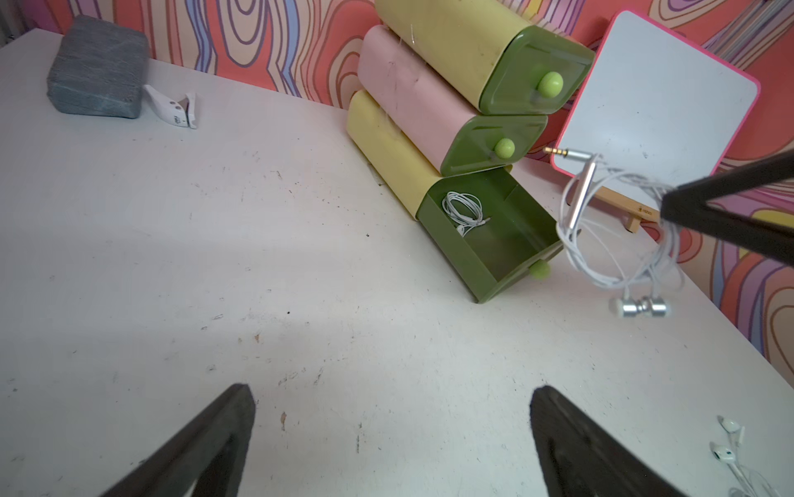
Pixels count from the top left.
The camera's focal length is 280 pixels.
- Compute the x-y correction (tool frame, no approach) needed to point the gripper at the screwed white bracket. Answer in meters.
- Left by 0.259 m, up by 0.070 m
- How much farther forward along the gripper's axis is the screwed white bracket than the fingertips in meters?
- 0.293 m
